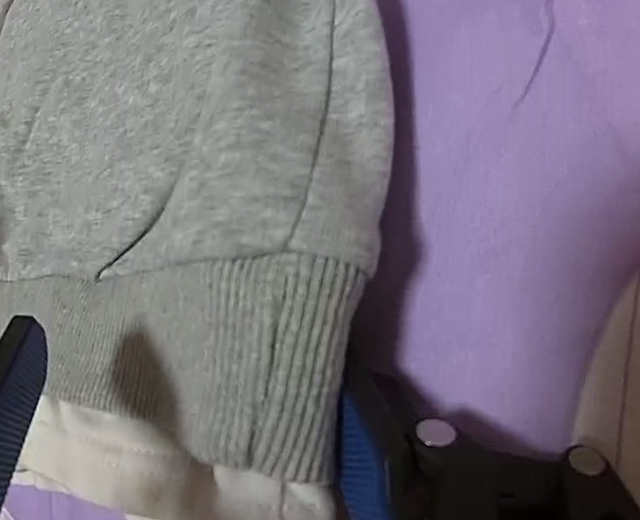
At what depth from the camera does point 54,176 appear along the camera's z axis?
18.7 cm

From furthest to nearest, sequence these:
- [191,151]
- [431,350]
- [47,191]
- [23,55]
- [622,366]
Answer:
[23,55] → [47,191] → [191,151] → [431,350] → [622,366]

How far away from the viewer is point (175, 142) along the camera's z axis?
150 mm

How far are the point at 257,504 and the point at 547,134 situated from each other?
9.2 cm

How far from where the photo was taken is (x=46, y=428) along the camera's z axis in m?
0.135

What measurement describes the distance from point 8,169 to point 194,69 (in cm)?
11.0

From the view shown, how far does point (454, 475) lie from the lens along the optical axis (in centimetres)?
7.7

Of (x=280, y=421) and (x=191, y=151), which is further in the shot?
(x=191, y=151)

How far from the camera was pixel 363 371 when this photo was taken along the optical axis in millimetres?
105

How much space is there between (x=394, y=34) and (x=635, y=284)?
79mm

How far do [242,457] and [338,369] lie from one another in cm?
2.6

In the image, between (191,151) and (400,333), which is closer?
(400,333)

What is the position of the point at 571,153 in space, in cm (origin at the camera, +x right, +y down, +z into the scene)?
(5.0, -1.8, 9.6)

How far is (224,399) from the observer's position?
108 mm

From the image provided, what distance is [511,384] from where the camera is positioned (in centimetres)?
9.6

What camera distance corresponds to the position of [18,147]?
0.668 feet

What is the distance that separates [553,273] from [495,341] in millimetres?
17

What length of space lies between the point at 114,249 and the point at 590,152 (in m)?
0.130

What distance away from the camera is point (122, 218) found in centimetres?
15.6

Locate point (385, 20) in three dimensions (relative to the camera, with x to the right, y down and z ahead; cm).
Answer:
(1.8, -5.8, 12.4)

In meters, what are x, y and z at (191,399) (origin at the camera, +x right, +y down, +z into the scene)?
(-0.027, 0.031, 0.114)

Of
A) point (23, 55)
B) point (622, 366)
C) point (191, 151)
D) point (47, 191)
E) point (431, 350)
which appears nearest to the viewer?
point (622, 366)
